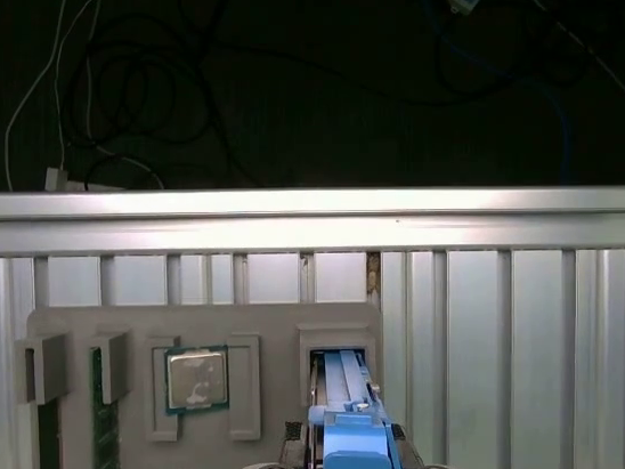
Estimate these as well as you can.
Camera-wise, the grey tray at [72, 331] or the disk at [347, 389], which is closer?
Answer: Going with the disk.
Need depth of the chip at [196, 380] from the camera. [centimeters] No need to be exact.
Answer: Somewhere near 25 cm.
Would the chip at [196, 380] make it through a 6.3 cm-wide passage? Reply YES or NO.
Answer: YES
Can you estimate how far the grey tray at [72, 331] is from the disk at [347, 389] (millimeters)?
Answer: Roughly 175 mm.
